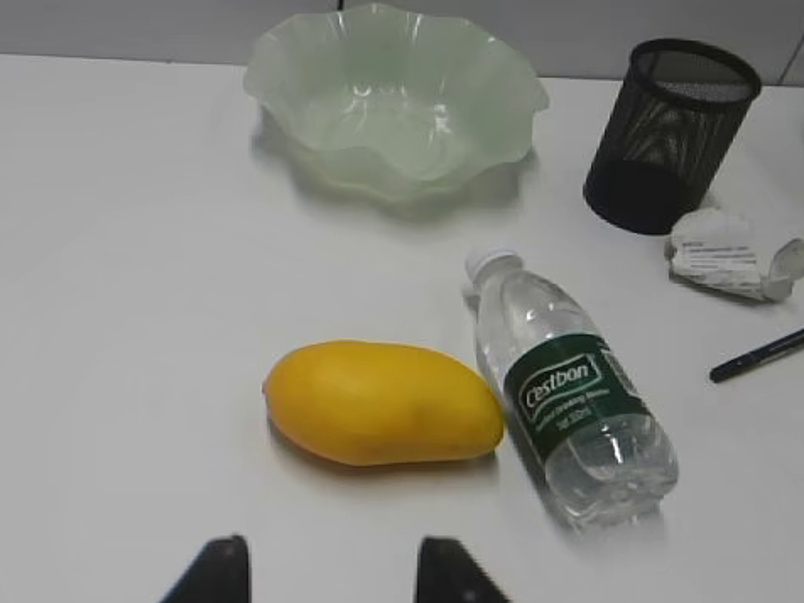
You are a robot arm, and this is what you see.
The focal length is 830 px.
Would lifting the bottle at <607, 456> straight up in the picture leave it on the left side of the image?
Answer:
no
Is it true that the bottle at <607, 456> is anywhere but the right half of the image?
Answer:
no
